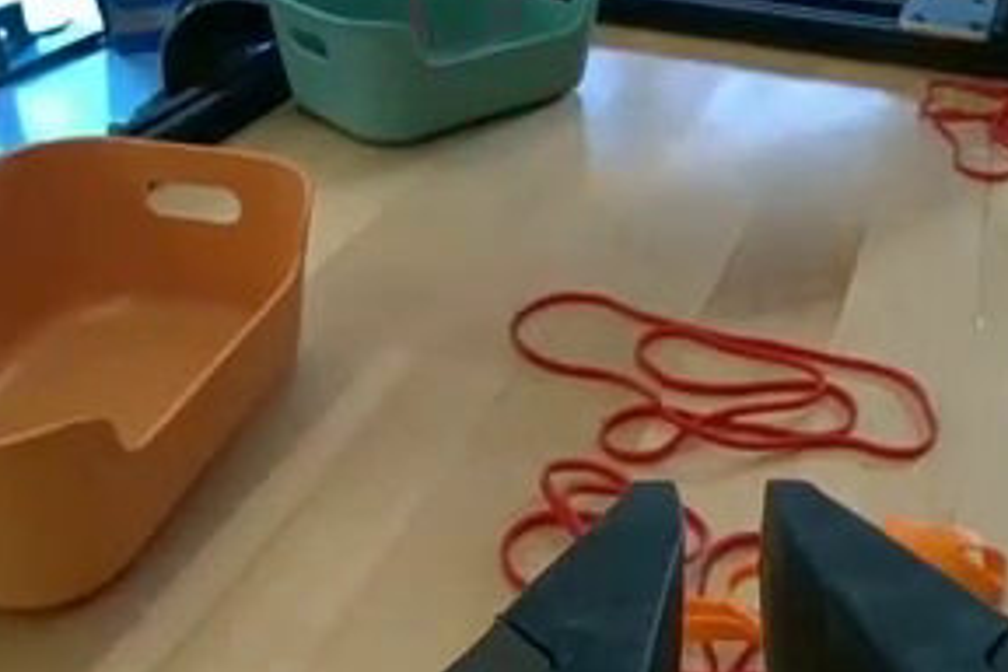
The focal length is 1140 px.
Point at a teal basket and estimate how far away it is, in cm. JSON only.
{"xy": [421, 61], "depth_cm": 49.0}
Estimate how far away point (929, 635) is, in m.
0.074
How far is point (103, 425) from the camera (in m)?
0.246
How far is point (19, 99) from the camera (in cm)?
257.1
